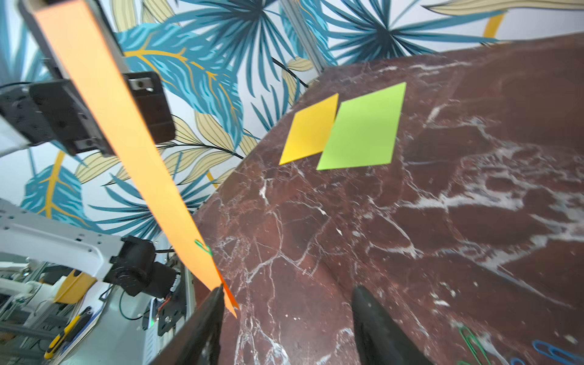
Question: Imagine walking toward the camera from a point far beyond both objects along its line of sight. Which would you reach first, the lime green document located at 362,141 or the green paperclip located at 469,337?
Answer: the lime green document

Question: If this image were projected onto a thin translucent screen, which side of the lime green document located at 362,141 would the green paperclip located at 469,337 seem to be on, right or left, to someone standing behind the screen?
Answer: left

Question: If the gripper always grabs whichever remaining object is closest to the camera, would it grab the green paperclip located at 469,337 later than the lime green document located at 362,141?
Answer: no

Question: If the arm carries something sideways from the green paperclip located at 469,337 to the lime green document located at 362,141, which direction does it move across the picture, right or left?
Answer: left

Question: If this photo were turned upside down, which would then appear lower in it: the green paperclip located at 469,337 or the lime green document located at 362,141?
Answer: the lime green document

